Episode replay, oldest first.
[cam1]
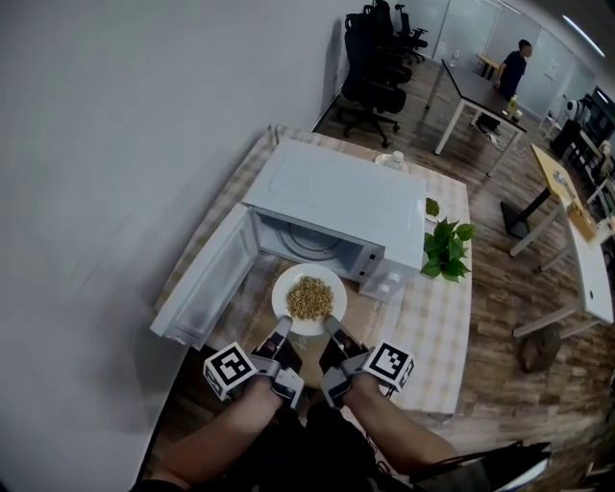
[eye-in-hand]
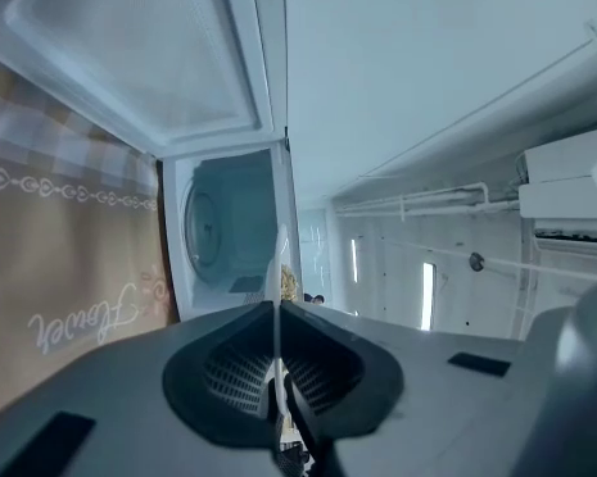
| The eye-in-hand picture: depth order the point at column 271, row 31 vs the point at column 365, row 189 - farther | point at column 365, row 189 |
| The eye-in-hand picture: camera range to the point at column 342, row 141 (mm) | 1187 |
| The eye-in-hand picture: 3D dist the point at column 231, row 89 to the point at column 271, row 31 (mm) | 85 |
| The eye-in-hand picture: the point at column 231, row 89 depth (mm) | 164 |
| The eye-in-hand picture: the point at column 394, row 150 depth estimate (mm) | 1442 |
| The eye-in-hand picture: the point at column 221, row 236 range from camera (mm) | 510 |
